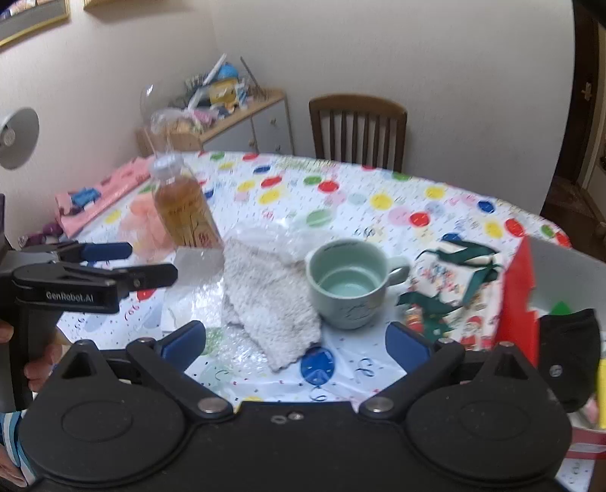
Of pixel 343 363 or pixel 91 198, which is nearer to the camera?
pixel 343 363

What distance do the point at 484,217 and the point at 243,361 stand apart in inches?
18.20

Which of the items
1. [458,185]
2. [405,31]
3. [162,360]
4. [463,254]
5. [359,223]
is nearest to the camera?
[162,360]

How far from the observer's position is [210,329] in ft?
1.10

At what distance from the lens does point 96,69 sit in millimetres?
627

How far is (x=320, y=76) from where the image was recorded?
1045mm

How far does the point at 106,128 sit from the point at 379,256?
1020mm

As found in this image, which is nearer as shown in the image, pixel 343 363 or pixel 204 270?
pixel 343 363

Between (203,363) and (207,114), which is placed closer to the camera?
(203,363)

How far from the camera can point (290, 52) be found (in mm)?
1010

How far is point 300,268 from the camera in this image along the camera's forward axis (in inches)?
14.40

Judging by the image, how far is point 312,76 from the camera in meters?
1.06

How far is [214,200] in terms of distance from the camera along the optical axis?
570mm

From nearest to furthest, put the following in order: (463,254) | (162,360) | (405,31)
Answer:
(162,360), (463,254), (405,31)

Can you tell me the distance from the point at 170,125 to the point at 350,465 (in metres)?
0.95

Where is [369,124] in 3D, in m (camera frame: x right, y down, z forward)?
(0.311, -0.577, 1.091)

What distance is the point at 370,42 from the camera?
854mm

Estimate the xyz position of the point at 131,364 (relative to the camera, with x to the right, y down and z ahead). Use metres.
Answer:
(-0.052, 0.033, 0.073)

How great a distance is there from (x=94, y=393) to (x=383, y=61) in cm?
124.0

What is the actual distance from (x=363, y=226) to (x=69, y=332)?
1.752 ft

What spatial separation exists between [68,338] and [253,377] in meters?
0.34

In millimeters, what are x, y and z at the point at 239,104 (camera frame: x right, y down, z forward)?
(-235, -635, 1021)

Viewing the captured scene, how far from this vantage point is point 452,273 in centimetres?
32.0
